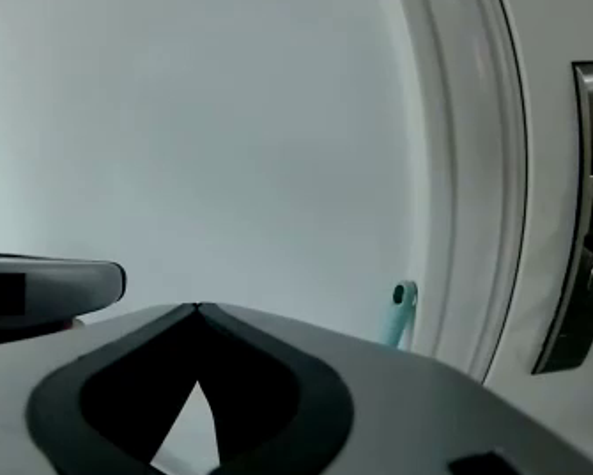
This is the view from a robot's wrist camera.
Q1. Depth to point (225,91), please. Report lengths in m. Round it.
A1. 0.26

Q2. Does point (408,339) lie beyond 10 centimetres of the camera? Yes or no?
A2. Yes

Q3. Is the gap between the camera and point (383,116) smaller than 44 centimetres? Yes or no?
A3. Yes

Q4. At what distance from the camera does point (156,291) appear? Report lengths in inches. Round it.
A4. 16

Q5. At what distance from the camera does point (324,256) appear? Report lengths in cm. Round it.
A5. 31

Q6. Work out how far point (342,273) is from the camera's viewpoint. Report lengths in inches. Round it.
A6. 13

